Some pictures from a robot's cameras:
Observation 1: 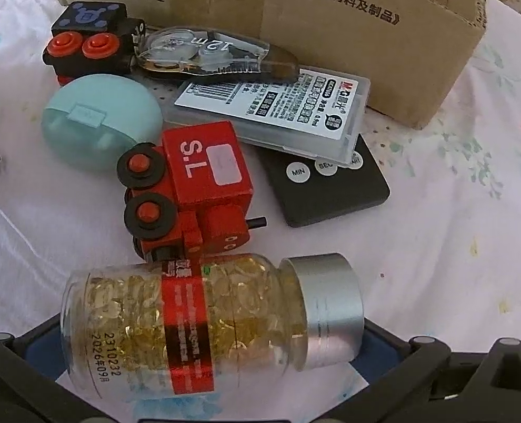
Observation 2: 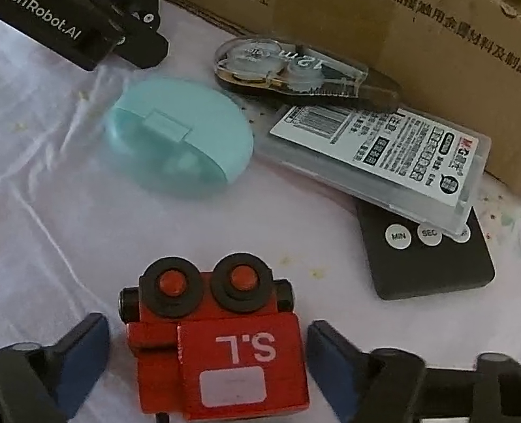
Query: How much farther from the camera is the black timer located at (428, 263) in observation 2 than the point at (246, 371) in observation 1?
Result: 7.0 centimetres
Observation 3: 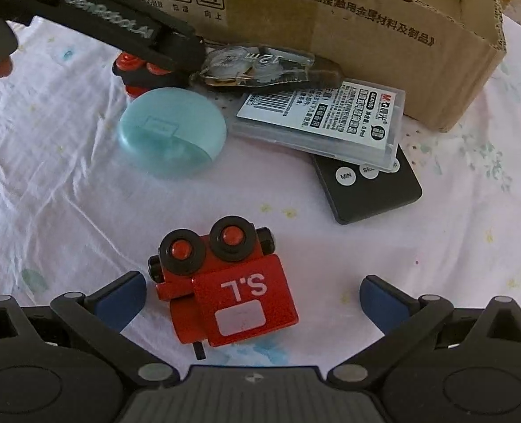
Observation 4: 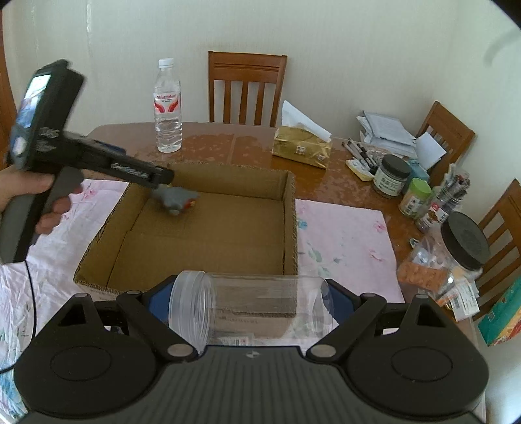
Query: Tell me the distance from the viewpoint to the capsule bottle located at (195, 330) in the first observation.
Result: 10.0 centimetres
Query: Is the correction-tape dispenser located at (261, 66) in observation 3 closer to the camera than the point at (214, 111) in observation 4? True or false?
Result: true
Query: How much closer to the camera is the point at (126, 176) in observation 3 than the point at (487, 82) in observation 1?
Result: 6.9 centimetres
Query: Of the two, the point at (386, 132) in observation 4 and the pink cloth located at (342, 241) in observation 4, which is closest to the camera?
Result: the pink cloth located at (342, 241) in observation 4
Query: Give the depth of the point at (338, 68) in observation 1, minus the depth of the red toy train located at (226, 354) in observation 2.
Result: 5.3 centimetres
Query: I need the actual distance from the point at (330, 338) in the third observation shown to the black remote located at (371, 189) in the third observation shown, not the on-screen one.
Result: 7.6 centimetres
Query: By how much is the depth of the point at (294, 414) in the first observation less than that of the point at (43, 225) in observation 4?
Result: 3.4 centimetres
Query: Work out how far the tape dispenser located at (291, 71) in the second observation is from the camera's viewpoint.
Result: 20.2 centimetres
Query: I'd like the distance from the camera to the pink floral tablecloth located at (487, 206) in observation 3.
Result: 16.9 centimetres
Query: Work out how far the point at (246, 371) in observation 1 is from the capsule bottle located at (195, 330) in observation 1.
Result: 2.0 centimetres
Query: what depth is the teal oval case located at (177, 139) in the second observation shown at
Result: 17.6 centimetres
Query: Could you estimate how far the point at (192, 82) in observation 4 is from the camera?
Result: 111.2 centimetres
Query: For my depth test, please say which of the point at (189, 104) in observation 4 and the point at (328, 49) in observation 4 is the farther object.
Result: the point at (189, 104) in observation 4
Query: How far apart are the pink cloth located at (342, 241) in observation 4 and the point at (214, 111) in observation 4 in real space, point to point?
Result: 107.2 centimetres
